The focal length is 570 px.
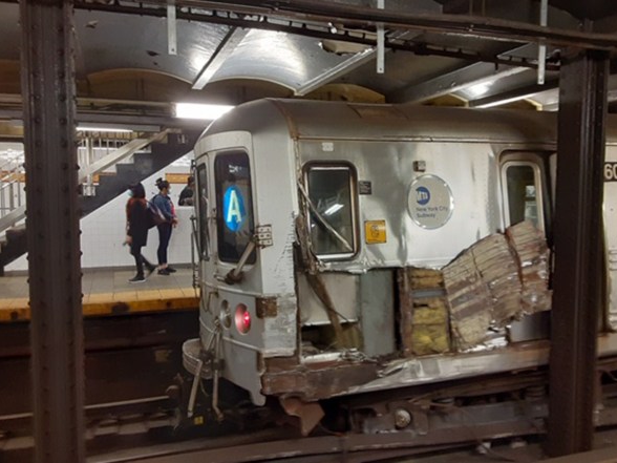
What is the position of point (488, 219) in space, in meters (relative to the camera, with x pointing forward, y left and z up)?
(4.88, -1.56, 0.10)

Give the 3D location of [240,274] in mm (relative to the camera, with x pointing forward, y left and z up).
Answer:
(4473, 535, -340)

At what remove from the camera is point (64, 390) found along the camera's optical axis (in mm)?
2902

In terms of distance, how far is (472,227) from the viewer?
15.8ft

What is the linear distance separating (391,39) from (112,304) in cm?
450

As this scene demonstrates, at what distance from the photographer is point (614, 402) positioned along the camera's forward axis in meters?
5.74

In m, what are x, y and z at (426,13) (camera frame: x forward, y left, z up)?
(3.54, -0.74, 1.37)

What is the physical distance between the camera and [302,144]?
14.1 feet

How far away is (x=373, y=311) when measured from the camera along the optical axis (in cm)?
455

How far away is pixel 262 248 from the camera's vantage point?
4257 mm

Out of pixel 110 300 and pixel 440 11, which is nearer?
pixel 440 11

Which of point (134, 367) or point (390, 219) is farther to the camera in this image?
point (134, 367)

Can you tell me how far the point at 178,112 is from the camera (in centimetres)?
816

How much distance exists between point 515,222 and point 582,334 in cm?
114

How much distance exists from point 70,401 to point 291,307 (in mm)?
1756

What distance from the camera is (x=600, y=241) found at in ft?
15.7

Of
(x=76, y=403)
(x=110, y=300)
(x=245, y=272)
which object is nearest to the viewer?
(x=76, y=403)

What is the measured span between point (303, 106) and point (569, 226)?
2265 millimetres

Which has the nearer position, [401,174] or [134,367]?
[401,174]

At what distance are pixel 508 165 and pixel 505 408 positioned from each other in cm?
217

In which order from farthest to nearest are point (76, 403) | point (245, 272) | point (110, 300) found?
point (110, 300) → point (245, 272) → point (76, 403)

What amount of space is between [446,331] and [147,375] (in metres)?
4.15

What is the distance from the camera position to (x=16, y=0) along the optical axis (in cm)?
291
